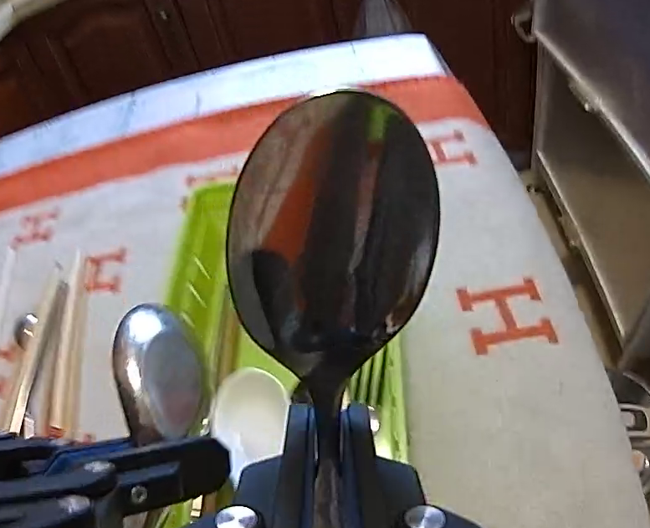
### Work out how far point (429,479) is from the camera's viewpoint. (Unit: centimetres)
21.5 cm

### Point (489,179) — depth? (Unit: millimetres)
336 mm

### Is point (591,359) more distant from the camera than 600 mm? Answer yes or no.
No

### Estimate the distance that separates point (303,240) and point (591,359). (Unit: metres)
0.200 m

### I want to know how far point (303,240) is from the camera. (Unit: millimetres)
112 mm

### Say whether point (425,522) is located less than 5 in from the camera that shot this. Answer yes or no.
Yes

